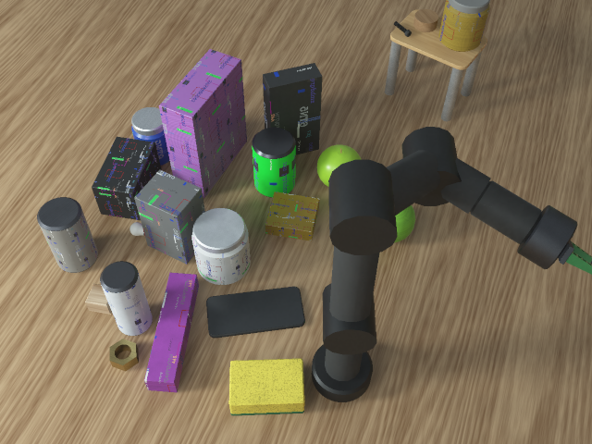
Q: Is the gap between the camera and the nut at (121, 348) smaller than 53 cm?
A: No
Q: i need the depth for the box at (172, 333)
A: From the viewpoint of this photo, the box at (172, 333) is 103.6 cm away.
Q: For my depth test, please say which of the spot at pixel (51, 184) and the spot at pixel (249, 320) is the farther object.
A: Of the spot at pixel (51, 184) and the spot at pixel (249, 320), the one farther from the camera is the spot at pixel (51, 184).
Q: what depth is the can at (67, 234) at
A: Looking through the camera, the can at (67, 234) is about 105.9 cm away.
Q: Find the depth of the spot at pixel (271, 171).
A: Seen from the camera, the spot at pixel (271, 171) lies at a depth of 118.0 cm.
